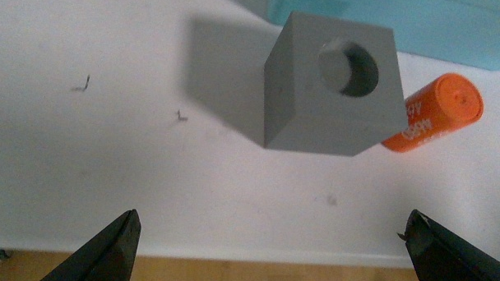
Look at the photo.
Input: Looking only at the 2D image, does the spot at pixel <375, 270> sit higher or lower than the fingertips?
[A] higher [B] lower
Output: B
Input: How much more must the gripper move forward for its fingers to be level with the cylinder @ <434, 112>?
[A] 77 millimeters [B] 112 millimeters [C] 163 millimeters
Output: C
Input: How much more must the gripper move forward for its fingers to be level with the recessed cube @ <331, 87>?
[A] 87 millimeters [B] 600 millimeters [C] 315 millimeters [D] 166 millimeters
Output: D
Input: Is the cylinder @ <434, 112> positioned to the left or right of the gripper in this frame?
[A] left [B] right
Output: B
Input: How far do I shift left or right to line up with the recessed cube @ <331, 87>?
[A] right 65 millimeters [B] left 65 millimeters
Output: A
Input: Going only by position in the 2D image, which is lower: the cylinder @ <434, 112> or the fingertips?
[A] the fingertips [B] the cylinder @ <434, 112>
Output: A
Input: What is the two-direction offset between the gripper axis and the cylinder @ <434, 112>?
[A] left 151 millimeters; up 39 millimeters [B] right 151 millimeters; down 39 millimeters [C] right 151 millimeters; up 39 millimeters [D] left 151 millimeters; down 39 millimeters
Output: B
